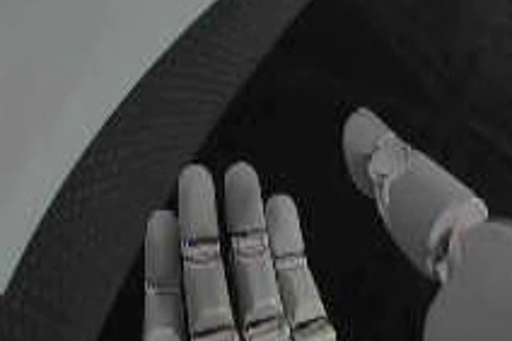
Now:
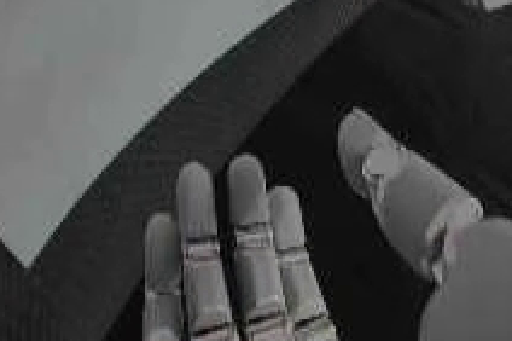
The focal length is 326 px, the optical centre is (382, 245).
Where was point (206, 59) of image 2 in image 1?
[166, 39]
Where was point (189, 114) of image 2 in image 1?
[157, 99]
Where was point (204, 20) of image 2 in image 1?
out of view
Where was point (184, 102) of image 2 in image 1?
[150, 87]
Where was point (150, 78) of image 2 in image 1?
[106, 71]
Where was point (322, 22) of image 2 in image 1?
out of view
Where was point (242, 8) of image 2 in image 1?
out of view
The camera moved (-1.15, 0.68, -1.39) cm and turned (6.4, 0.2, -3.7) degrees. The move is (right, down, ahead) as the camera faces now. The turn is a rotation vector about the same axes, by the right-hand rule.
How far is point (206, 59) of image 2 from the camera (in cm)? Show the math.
Match in image 1: (166, 39)
Lens distortion: too large to triangulate
Estimated depth ≈ 19.2 cm
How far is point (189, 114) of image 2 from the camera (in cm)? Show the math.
Match in image 1: (157, 99)
Lens distortion: too large to triangulate
Estimated depth ≈ 22.1 cm
